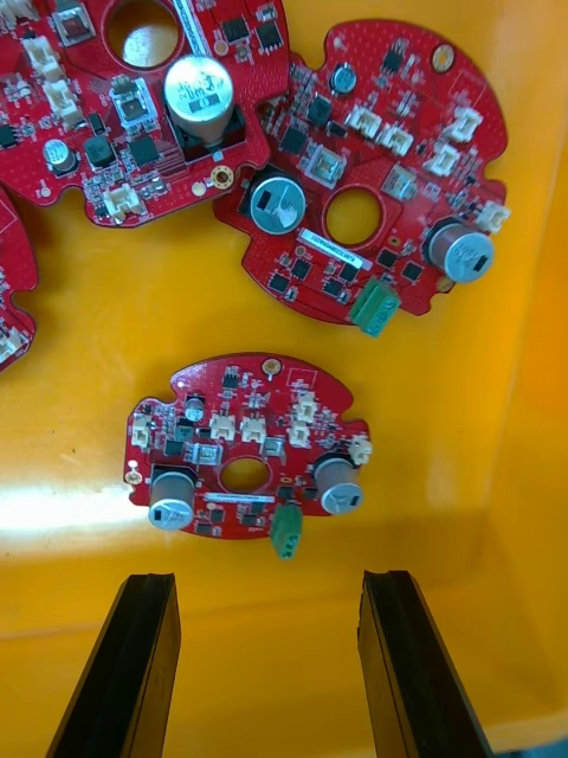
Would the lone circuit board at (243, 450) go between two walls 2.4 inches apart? no
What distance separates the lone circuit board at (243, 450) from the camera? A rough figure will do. 18 centimeters
